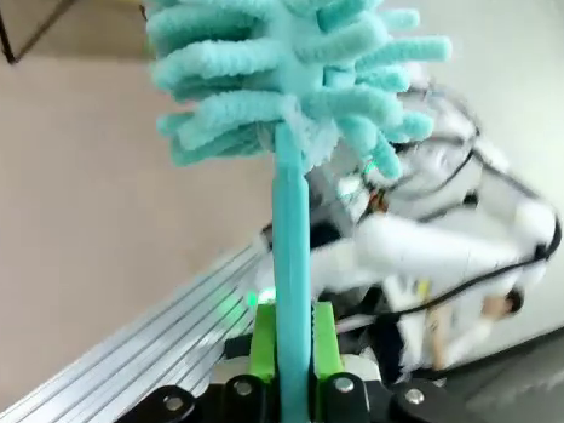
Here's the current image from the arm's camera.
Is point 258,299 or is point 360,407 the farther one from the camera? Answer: Point 258,299.
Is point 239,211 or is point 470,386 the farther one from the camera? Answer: Point 470,386.
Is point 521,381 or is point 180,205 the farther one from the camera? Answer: Point 521,381.
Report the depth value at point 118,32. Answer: 719 mm.
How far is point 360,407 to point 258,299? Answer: 982 mm.
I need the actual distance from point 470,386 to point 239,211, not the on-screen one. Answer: 3400 mm.
